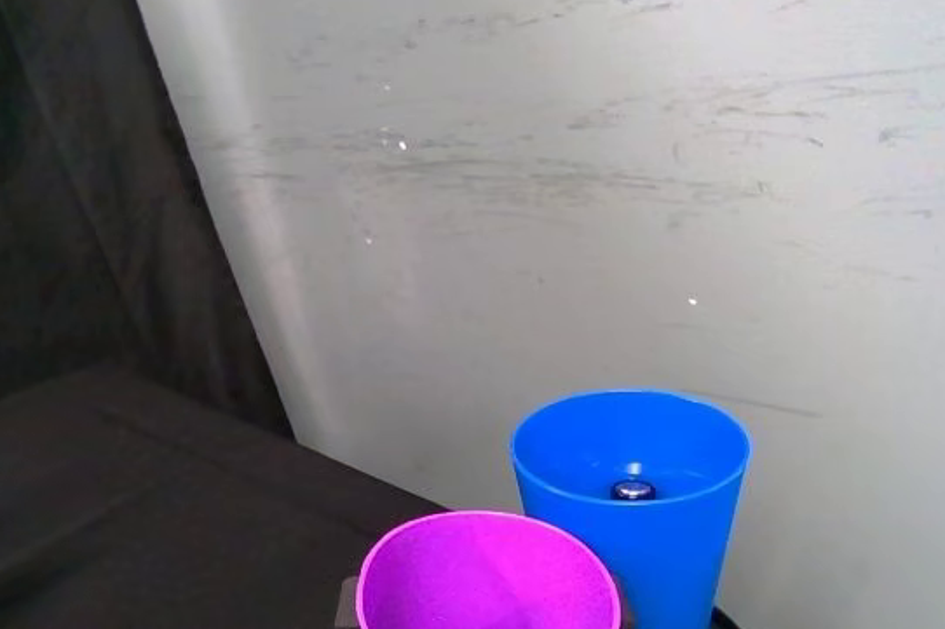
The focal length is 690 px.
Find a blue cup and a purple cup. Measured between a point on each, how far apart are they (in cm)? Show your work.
Blue cup: at (679, 535), depth ≈ 18.0 cm
Purple cup: at (489, 610), depth ≈ 16.5 cm
Difference in the image plane ≈ 5.3 cm
Depth difference = 18.0 - 16.5 = 1.5 cm
Distance = √(difference in the image plane² + depth difference²) = √(5.3² + 1.5²) = 5.5 cm
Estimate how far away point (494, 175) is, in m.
0.666
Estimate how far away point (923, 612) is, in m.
0.573
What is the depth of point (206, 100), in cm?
88.5
